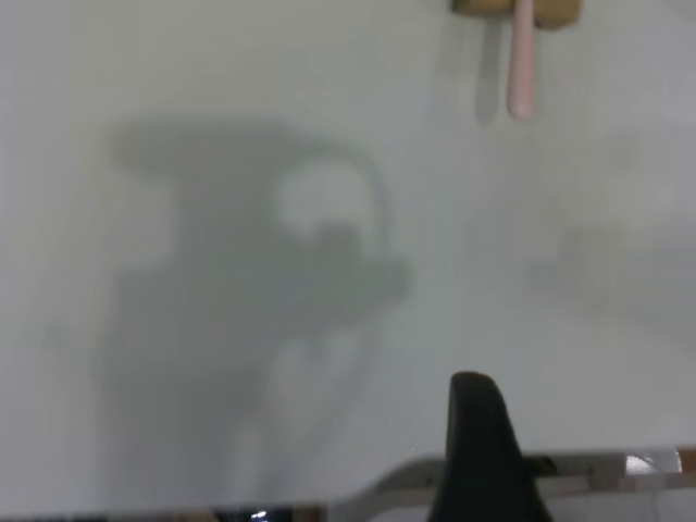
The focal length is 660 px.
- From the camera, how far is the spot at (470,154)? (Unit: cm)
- 38.9 cm
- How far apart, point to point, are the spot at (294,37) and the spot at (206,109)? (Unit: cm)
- 6.3 cm
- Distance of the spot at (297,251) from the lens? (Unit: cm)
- 38.1 cm
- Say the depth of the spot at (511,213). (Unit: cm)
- 39.6 cm
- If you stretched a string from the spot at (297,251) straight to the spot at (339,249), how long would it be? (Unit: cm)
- 2.4 cm
